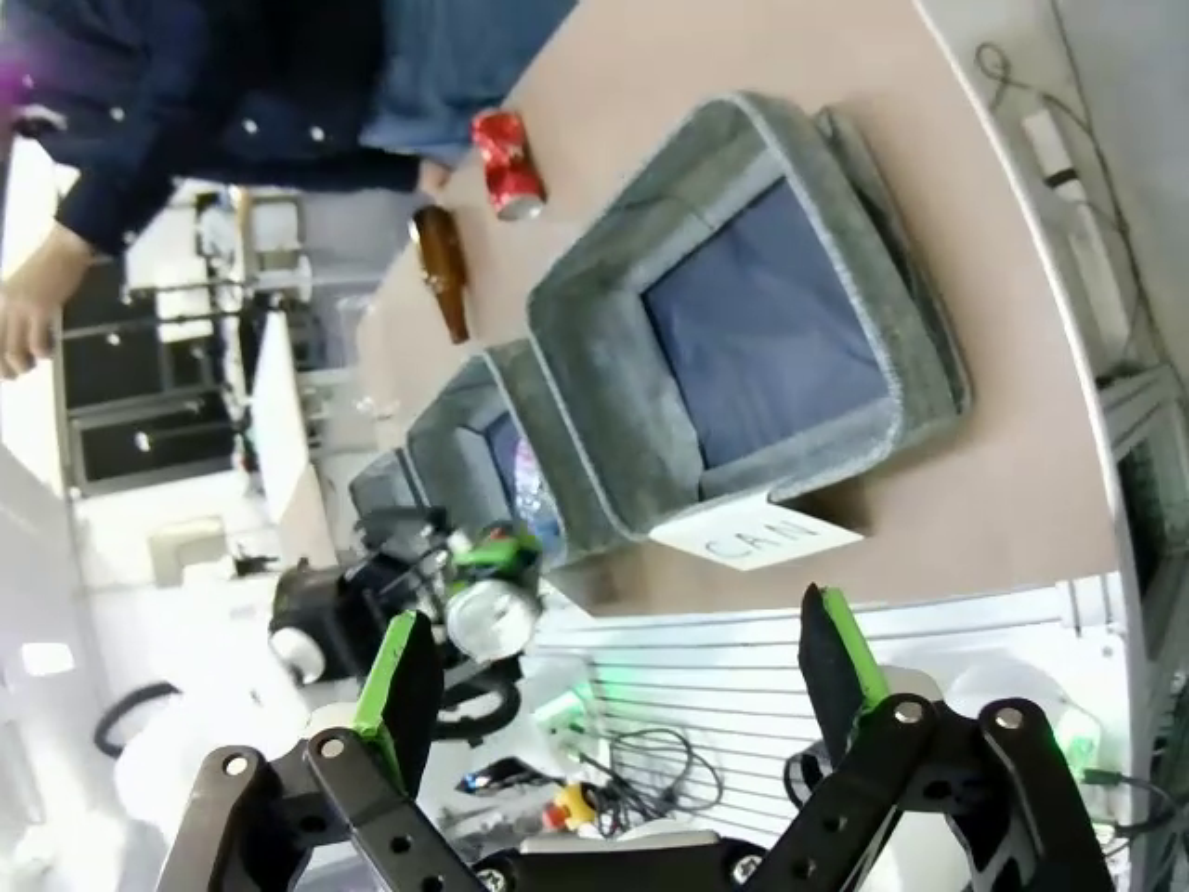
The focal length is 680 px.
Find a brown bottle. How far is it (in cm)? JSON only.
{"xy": [443, 275], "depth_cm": 83.7}
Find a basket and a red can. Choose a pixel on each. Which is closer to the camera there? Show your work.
Basket: pixel (872, 279), depth ≈ 32.0 cm
Red can: pixel (506, 158), depth ≈ 67.2 cm
Depths: 32.0 < 67.2
Answer: basket
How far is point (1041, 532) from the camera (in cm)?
33.7
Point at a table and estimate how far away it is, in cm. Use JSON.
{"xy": [723, 75], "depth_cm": 45.8}
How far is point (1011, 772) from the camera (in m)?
0.08
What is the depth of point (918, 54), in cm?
33.0
